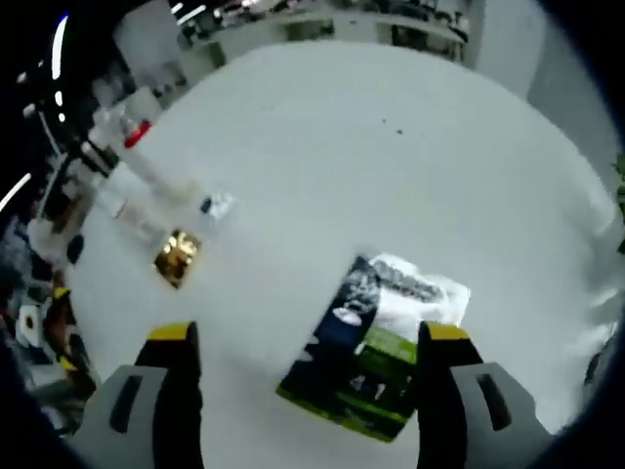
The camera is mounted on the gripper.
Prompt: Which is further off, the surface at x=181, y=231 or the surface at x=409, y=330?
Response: The surface at x=181, y=231 is farther.

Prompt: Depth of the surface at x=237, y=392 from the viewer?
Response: It's about 6.1 inches away.

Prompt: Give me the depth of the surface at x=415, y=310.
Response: I'd say 6.6 inches.

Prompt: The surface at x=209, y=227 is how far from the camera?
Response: 9.6 inches.

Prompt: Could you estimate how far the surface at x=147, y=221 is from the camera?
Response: Roughly 10.7 inches from the viewpoint.

